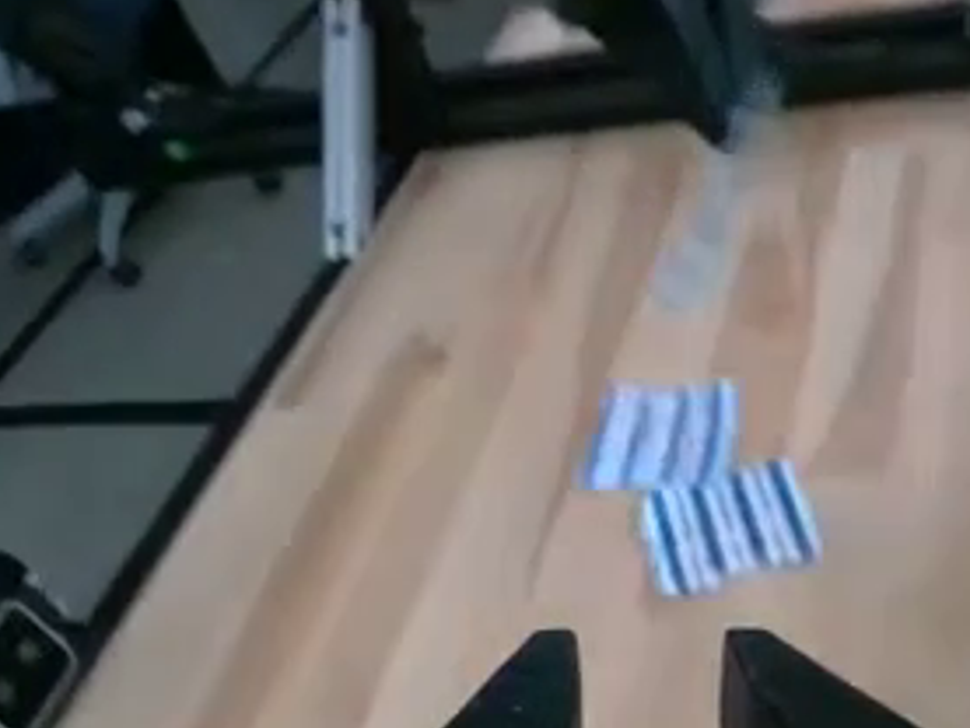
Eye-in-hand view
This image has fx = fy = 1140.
[request] Actual length of the striped packet at pixel (730, 526), please.
A: 6.3 cm B: 4.1 cm C: 9.8 cm D: 15.0 cm
[reply] A
[request] If I'm looking through this camera, how far away is the striped packet at pixel (730, 526)?
A: 175.8 cm B: 21.6 cm C: 87.5 cm D: 43.5 cm
[reply] D
